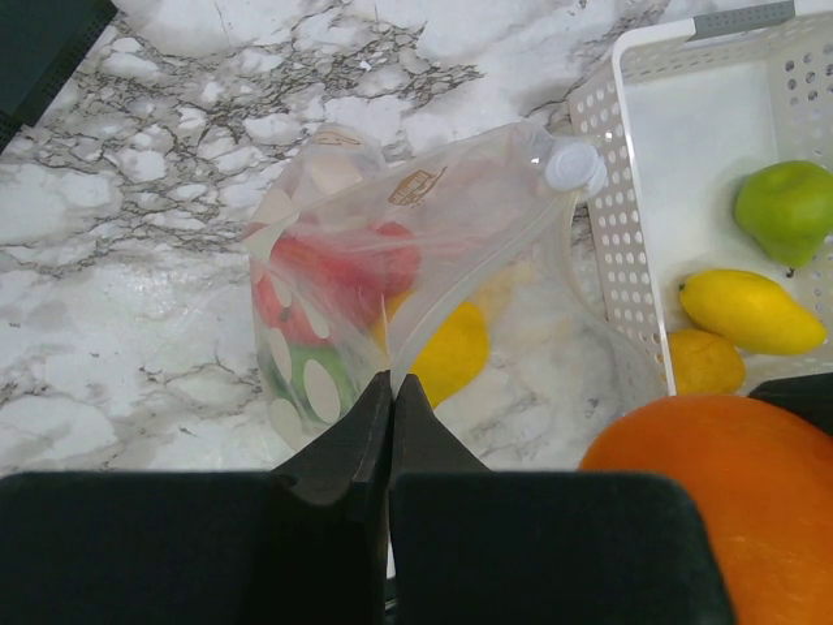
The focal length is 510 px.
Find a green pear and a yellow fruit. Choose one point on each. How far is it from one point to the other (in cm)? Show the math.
Green pear: at (785, 201), depth ≈ 39.0 cm
Yellow fruit: at (742, 306), depth ≈ 39.7 cm
Difference across the image ≈ 8.7 cm
Depth difference = 39.7 − 39.0 = 0.7 cm
Distance = √(difference across the image² + depth difference²) = √(8.7² + 0.7²) = 8.7 cm
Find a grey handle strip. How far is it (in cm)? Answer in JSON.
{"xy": [726, 22], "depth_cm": 34.2}
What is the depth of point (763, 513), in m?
0.10
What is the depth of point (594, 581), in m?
0.03
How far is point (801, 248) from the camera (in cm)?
40.6
